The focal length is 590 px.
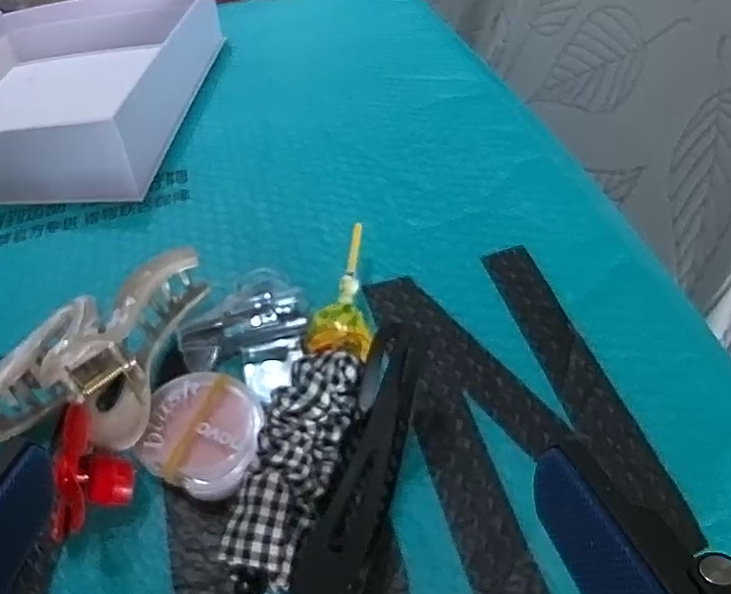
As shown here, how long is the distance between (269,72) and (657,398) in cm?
34.9

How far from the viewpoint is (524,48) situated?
1.714 ft

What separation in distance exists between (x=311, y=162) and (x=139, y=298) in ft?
0.518

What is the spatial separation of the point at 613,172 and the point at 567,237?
195mm

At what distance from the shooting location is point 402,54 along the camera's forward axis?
0.425 metres

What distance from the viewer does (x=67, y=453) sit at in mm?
188

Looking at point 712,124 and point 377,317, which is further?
point 712,124

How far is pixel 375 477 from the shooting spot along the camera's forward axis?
19.6cm

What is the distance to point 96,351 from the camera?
0.199 metres

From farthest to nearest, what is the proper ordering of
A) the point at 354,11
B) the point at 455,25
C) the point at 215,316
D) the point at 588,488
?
1. the point at 455,25
2. the point at 354,11
3. the point at 215,316
4. the point at 588,488

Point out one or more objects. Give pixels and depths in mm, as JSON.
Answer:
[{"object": "teal worktop", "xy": [498, 156], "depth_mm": 336}]

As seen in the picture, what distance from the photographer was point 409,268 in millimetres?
285

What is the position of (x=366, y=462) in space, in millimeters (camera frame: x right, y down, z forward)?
(1, 58, 199)

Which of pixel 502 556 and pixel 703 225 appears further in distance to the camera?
pixel 703 225

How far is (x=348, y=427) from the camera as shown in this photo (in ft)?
0.680

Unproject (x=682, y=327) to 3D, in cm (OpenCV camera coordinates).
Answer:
(14.7, 1.5, 24.3)

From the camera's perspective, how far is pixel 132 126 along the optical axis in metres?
0.305

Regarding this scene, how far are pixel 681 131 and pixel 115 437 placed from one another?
421mm
